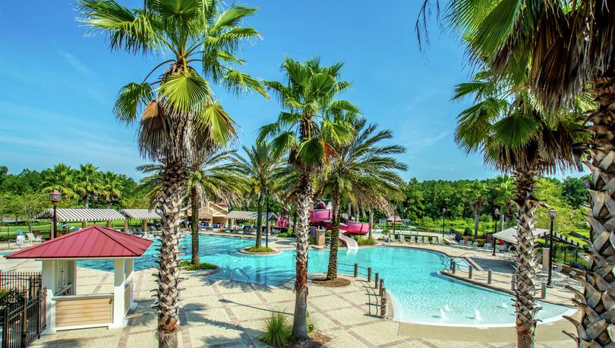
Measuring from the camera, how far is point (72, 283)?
38.4 feet

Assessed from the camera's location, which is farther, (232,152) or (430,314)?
(232,152)

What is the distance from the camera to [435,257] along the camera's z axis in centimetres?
2728

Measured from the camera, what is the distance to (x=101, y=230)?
10297mm

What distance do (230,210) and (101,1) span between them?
148 ft

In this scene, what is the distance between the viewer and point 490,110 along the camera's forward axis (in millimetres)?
6574

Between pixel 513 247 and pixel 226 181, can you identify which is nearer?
pixel 226 181

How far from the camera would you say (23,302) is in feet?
27.4

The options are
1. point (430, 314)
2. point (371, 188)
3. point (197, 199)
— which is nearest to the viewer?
point (430, 314)

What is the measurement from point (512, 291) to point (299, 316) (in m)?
12.1

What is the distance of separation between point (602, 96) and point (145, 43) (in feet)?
24.2

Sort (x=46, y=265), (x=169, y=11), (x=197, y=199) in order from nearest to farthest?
(x=169, y=11) < (x=46, y=265) < (x=197, y=199)

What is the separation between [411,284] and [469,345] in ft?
29.8

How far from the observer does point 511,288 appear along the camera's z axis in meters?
15.6

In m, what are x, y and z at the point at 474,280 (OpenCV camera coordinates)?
(9.04, 5.79, 17.31)

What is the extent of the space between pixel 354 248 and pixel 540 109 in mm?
25950

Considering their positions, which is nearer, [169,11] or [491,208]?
[169,11]

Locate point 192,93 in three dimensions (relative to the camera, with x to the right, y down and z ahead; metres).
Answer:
(-2.34, -1.63, 6.48)

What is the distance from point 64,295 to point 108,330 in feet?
5.90

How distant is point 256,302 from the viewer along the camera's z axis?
1269 cm

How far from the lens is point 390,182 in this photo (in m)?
16.3

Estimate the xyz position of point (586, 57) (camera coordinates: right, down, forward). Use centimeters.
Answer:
(268, -112, 306)

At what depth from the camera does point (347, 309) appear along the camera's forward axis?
1191 cm
